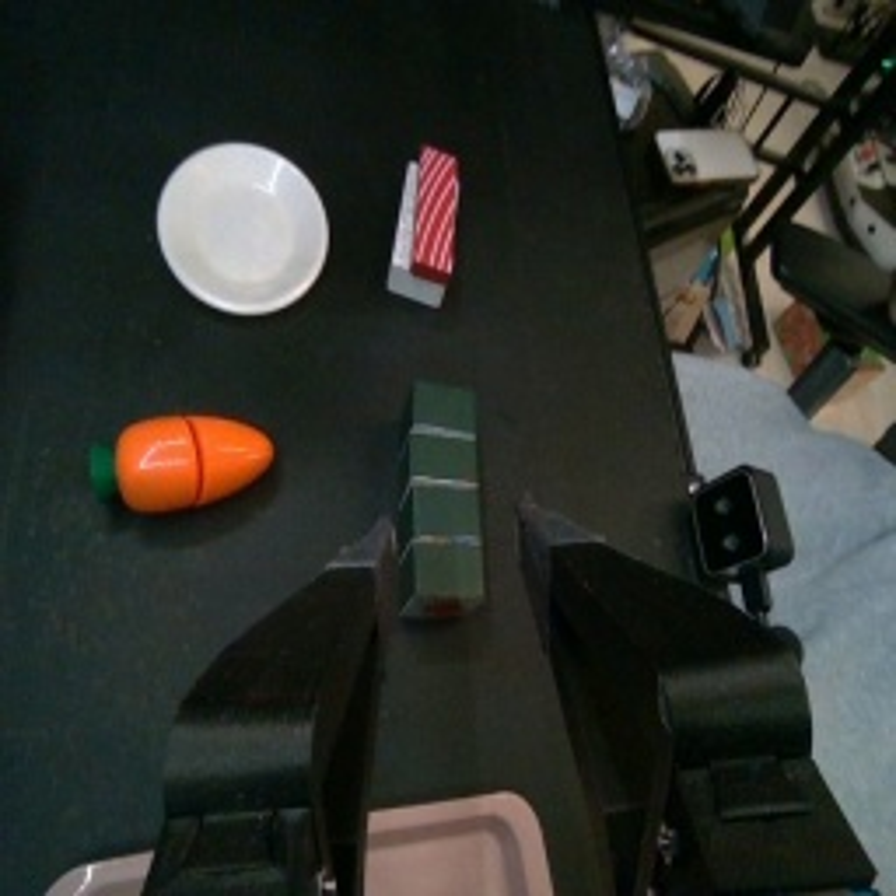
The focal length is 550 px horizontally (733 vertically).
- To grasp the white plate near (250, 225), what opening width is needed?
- ~103 millimeters
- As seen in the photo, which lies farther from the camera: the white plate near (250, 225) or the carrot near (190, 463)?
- The white plate
